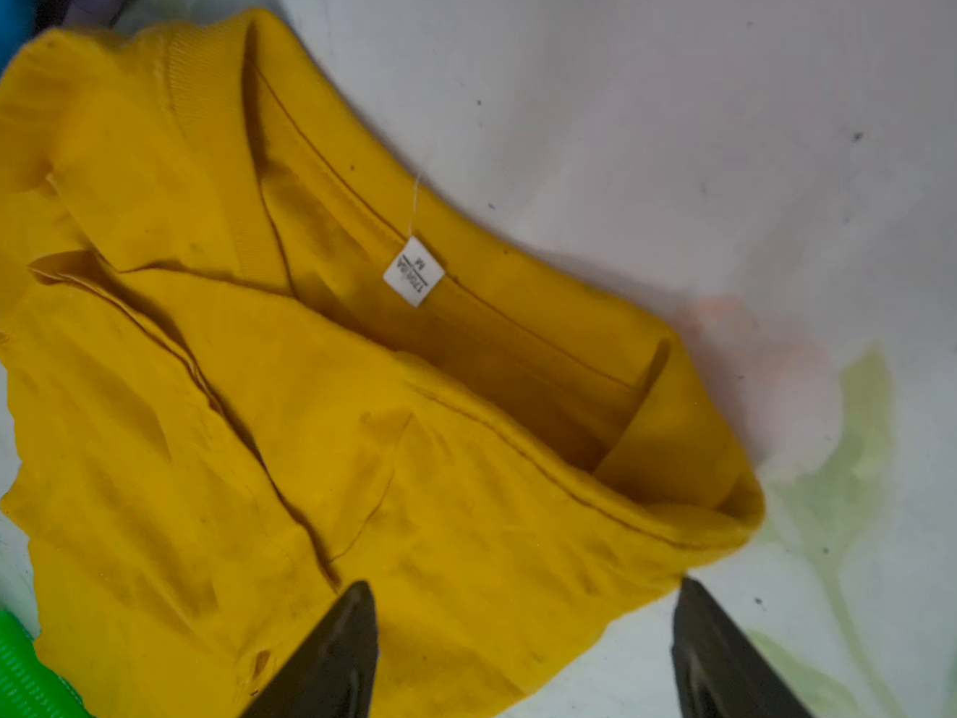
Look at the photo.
Q: Estimate the left/right move needed to align the gripper with the white label. (Unit: centimeters)
A: 2.9 cm to the left.
Q: remaining TCP advance to the white label (centimeters)?
A: 6.9 cm.
